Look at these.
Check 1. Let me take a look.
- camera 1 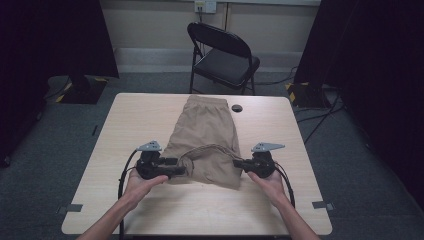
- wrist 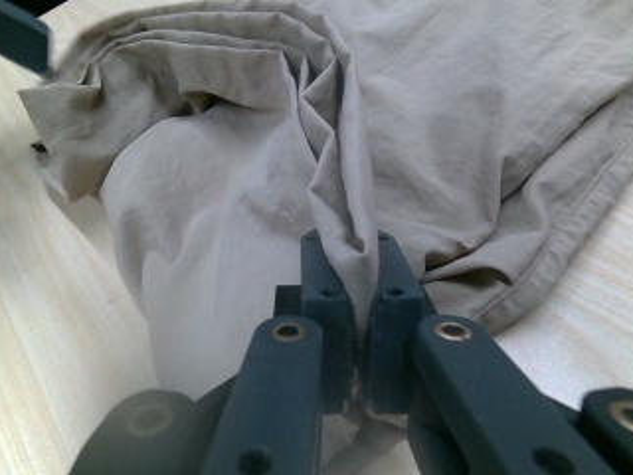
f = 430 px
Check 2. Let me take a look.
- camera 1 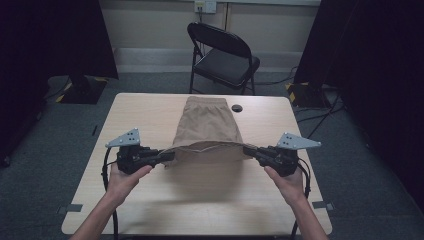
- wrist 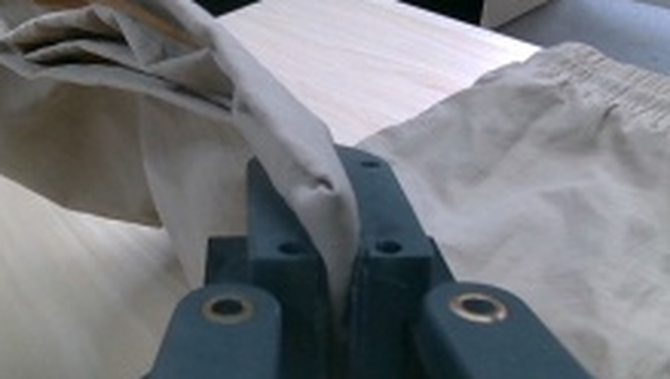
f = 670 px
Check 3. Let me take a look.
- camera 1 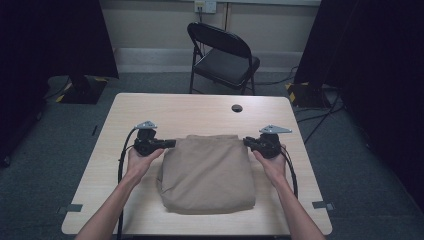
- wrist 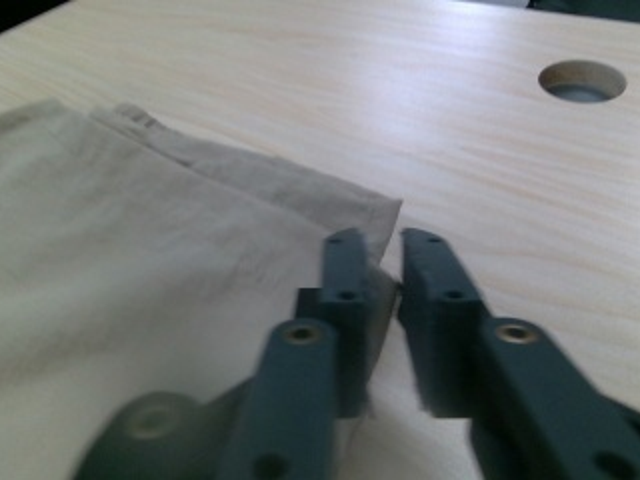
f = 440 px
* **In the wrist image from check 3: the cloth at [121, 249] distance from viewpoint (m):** 0.225
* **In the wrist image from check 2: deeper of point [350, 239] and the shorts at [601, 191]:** shorts at [601, 191]
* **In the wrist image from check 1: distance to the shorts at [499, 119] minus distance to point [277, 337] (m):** 0.105
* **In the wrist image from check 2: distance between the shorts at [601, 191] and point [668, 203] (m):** 0.034
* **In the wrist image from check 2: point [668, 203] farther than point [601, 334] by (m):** 0.076
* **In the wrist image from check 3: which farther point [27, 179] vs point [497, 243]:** point [27, 179]
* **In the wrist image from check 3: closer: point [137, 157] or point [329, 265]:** point [329, 265]
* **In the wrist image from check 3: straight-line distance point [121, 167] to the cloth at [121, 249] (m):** 0.072
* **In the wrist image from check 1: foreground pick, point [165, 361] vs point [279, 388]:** point [279, 388]
